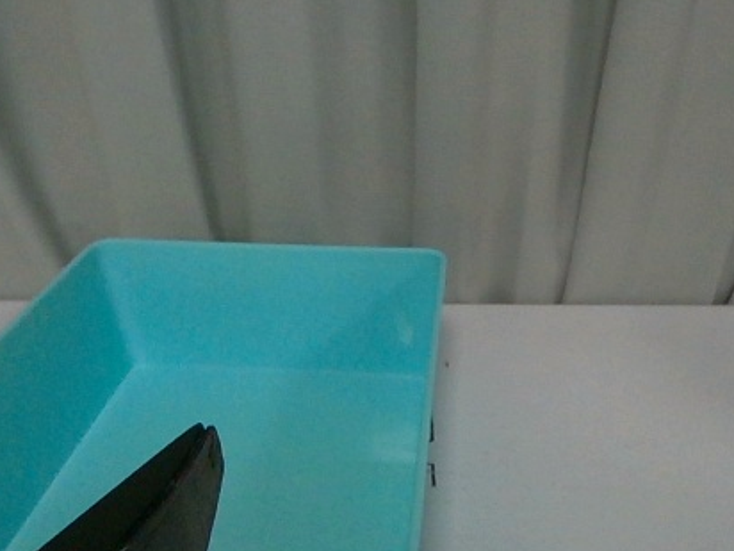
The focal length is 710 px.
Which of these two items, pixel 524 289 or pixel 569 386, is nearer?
pixel 569 386

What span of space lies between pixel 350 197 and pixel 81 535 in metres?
0.483

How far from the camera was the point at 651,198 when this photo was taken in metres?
0.528

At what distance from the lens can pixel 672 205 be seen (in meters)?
0.531

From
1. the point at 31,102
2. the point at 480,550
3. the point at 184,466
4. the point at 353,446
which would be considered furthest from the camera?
the point at 31,102

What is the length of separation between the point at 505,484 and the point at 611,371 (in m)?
0.143

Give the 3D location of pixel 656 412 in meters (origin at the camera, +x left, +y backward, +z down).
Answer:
(-0.201, -0.477, 0.095)

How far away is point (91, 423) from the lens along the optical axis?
486mm

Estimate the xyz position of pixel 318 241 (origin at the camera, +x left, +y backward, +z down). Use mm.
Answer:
(37, -566, -27)

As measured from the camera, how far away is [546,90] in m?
0.497

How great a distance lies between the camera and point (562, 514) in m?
0.408

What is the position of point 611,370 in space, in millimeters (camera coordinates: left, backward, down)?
(-183, -517, 71)

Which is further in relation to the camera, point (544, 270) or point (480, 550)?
point (544, 270)

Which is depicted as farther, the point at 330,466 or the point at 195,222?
the point at 195,222

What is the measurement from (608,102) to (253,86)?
0.249 metres

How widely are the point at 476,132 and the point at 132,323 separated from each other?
282mm

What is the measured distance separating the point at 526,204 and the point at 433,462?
0.710 ft

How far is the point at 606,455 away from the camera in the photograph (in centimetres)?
44.7

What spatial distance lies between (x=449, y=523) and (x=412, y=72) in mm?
305

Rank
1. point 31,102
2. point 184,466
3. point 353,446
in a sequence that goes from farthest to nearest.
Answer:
point 31,102 → point 353,446 → point 184,466

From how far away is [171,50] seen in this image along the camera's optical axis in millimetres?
496

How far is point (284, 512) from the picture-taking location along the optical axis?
41.4 cm

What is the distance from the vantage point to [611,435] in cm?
46.1
